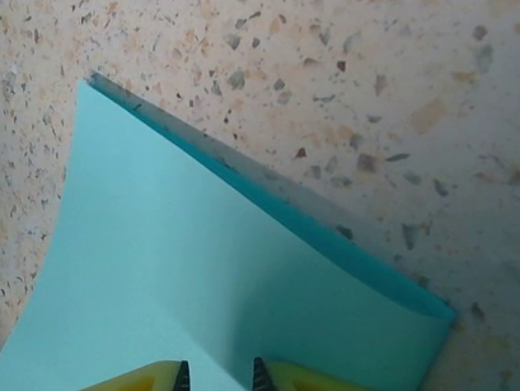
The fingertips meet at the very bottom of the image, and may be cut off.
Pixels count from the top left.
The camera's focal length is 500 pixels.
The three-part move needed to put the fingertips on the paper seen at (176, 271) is 1.0 cm to the left, 1.2 cm up and 2.0 cm forward.
